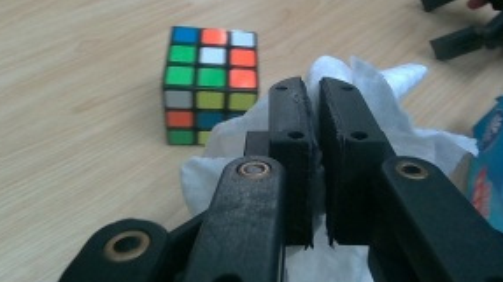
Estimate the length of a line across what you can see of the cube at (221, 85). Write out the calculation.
Real span: about 5.4 cm
Opposite edges: (163, 85), (258, 85)
Apparent span = 258 - 163 = 95 px
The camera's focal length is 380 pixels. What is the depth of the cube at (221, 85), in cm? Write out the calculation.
Distance from the camera = focal length * real span / apparent span = 380 * 5.4 / 95 = 21.6 cm
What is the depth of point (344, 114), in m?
0.087
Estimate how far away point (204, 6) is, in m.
0.361
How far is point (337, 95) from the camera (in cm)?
9.7
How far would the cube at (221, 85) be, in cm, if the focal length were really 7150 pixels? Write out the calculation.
Distance from the camera = focal length * real span / apparent span = 7150 * 5.4 / 95 = 406.4 cm
